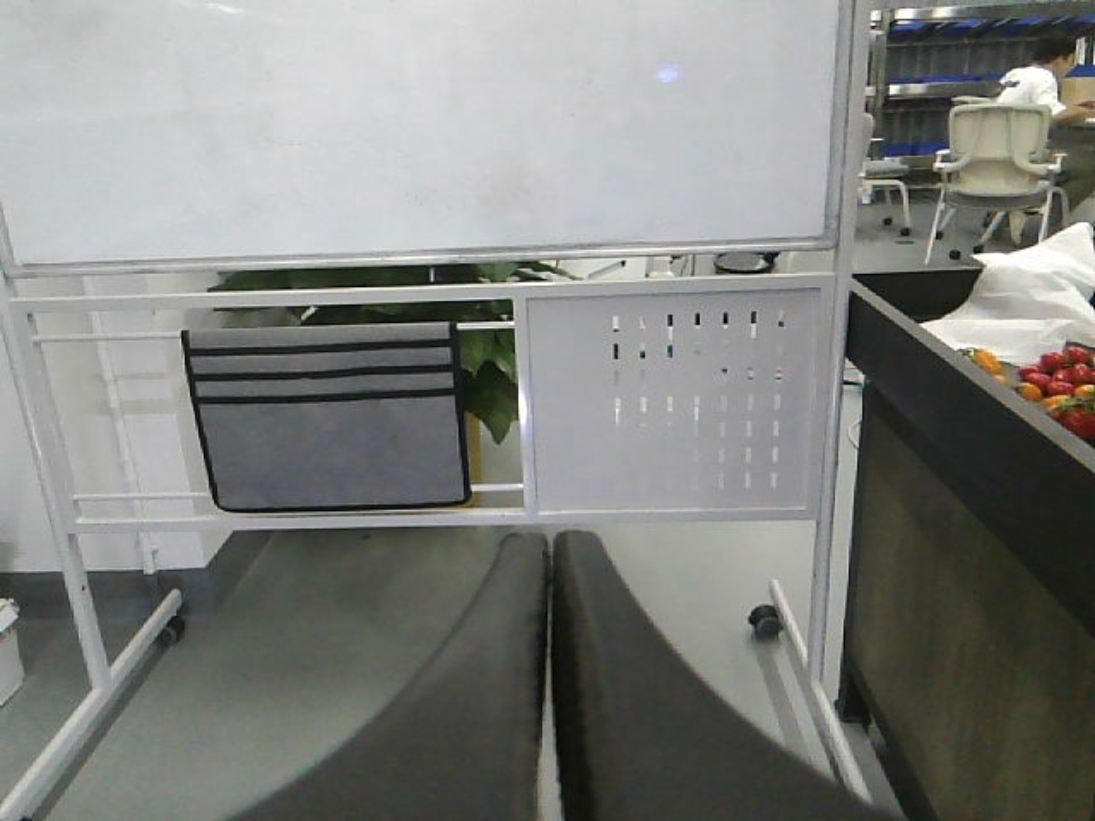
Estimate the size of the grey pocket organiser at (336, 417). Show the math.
Physical size ≈ 39.4 cm
Opposite edges: (198, 422), (463, 414)
Size in pixels = √((463 - 198)² + (422 - 414)²) = 265 px
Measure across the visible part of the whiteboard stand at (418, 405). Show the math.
Physical size ≈ 120.8 cm
Opposite edges: (38, 466), (842, 339)
Size in pixels = √((842 - 38)² + (466 - 339)²) = 814 px
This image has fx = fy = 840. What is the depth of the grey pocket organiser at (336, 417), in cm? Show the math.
Depth = focal length × physical size / size in pixels = 840 × 39.4 / 265 = 124.9 cm
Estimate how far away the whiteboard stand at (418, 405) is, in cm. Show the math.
Depth = focal length × physical size / size in pixels = 840 × 120.8 / 814 = 124.7 cm
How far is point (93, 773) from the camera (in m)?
1.40
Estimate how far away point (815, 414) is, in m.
1.20
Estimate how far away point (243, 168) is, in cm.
115.0
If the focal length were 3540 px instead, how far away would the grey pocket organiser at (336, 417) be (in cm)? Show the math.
Depth = focal length × physical size / size in pixels = 3540 × 39.4 / 265 = 526.3 cm
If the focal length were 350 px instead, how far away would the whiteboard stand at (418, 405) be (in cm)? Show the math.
Depth = focal length × physical size / size in pixels = 350 × 120.8 / 814 = 51.9 cm
